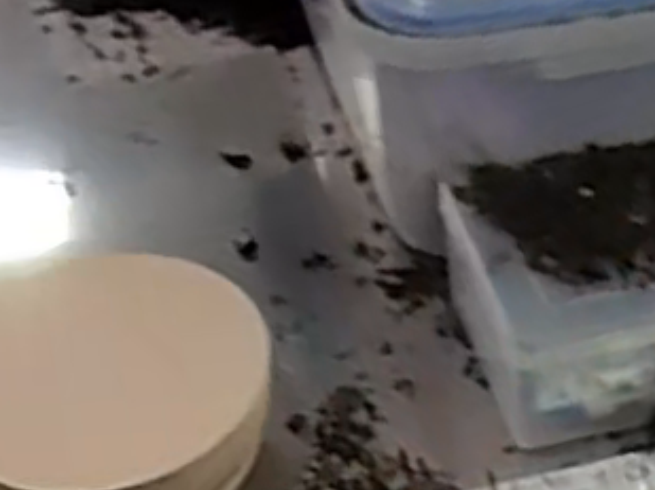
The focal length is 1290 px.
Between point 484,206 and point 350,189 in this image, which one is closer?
point 484,206

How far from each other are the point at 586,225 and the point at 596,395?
78 millimetres

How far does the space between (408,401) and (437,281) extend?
3.29 inches

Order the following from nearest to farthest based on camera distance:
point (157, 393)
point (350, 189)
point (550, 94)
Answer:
point (157, 393) → point (550, 94) → point (350, 189)

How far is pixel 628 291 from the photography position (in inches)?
21.85

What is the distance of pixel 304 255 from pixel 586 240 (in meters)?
0.19

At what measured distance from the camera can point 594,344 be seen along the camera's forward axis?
1.771 feet

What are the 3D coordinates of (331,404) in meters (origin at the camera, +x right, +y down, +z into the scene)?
(0.002, 0.076, 0.614)

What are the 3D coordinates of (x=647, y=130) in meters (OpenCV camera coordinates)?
(0.161, -0.057, 0.647)

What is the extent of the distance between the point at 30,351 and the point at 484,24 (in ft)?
0.83

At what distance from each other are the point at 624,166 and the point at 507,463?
156 mm

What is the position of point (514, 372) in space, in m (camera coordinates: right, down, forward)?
(0.081, 0.055, 0.555)

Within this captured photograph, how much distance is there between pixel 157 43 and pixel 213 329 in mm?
361

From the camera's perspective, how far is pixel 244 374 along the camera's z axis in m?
0.55

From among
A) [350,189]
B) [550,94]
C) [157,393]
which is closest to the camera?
[157,393]

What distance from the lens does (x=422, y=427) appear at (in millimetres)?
598

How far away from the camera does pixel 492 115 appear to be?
631 millimetres

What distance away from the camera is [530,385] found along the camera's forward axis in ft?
1.83

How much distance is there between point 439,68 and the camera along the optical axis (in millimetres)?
593

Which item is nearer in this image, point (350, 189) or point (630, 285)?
point (630, 285)

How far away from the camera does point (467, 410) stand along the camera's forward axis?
0.60 metres

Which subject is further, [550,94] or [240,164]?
[240,164]

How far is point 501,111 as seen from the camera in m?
0.63
